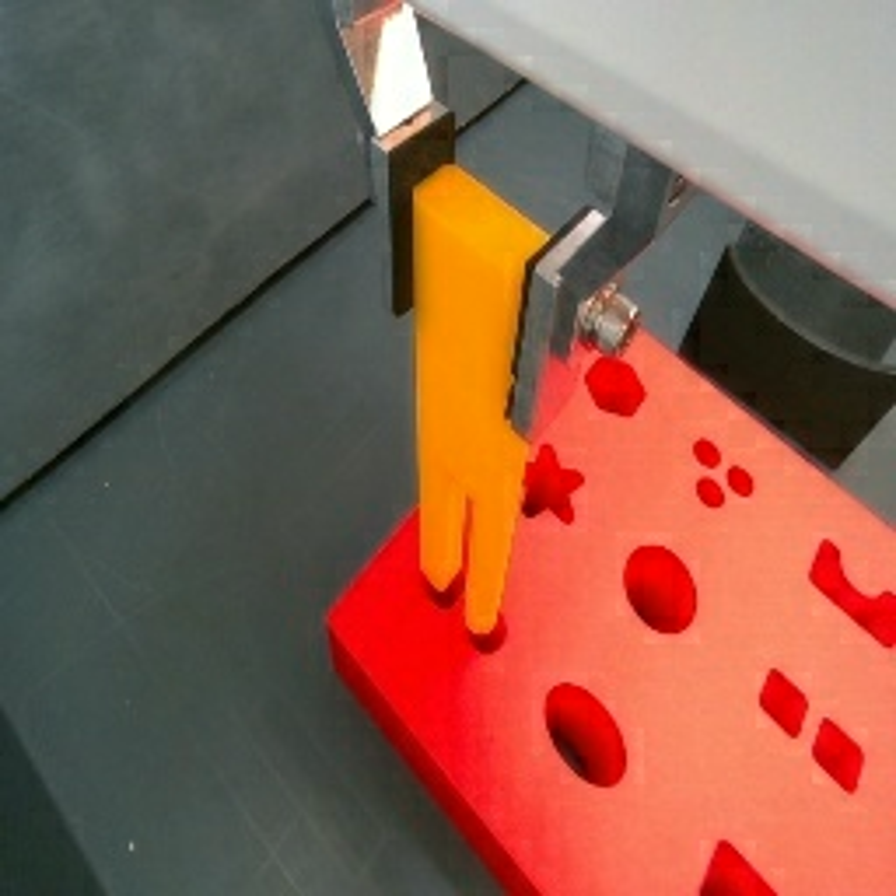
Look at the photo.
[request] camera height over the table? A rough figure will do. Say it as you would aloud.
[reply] two hundred eighty-four millimetres
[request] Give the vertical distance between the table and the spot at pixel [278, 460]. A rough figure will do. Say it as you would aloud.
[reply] zero millimetres
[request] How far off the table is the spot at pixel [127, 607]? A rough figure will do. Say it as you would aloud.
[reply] zero millimetres
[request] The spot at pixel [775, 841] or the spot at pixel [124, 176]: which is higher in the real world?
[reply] the spot at pixel [124, 176]
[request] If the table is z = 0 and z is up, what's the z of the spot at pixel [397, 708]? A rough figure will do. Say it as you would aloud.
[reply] forty-eight millimetres
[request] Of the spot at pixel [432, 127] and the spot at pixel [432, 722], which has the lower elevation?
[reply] the spot at pixel [432, 722]
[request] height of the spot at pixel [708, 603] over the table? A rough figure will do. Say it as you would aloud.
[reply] forty-nine millimetres
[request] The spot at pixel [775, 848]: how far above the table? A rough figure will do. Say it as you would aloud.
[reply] forty-nine millimetres
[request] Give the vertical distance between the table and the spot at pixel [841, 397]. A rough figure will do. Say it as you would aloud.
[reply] thirty-nine millimetres
